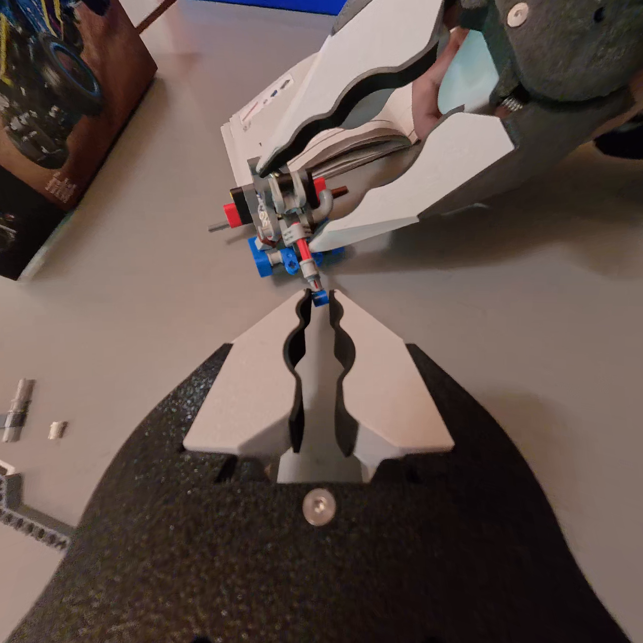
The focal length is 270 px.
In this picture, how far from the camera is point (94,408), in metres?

0.172 m

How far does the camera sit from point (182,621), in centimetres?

3.8 cm

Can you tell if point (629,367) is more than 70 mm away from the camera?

Yes

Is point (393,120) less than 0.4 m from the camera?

Yes

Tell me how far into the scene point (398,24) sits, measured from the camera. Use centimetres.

10.1 cm

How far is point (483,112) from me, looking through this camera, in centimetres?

11.6 cm

